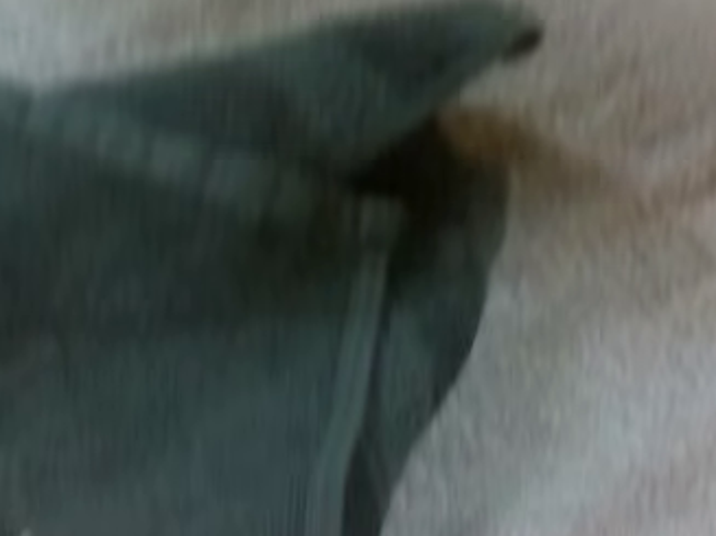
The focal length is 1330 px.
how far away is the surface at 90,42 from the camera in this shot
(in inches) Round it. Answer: I'd estimate 16 in.
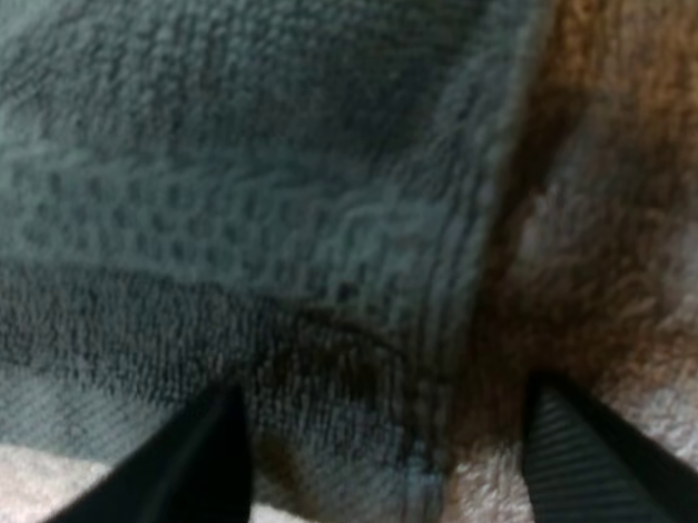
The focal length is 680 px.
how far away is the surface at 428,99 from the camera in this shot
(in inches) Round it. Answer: I'd estimate 5 in.
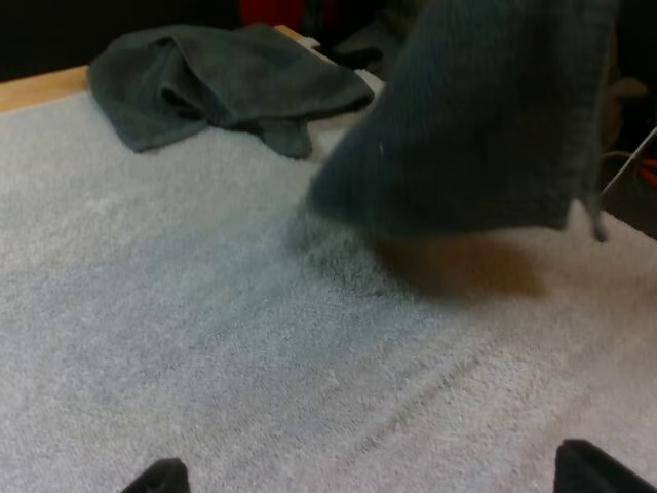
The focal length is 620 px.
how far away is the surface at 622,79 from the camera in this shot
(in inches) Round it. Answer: I'd estimate 45 in.
